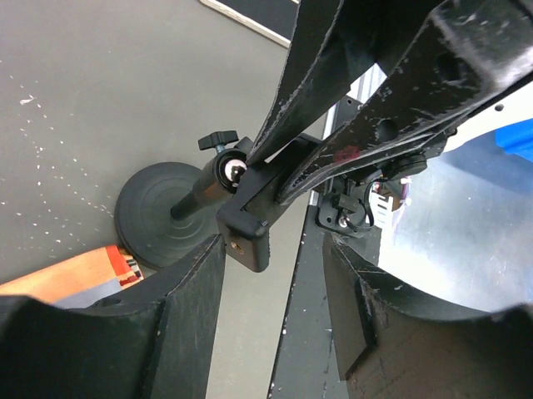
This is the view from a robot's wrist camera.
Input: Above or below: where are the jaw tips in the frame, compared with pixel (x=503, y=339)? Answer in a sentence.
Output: The jaw tips appear above pixel (x=503, y=339) in the frame.
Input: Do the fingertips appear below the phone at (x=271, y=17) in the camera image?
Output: Yep.
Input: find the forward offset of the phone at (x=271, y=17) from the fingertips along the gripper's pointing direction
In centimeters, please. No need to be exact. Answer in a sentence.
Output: To be level with the phone at (x=271, y=17), the gripper must still advance 39 centimeters.
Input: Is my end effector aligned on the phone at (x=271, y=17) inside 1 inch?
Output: Nope
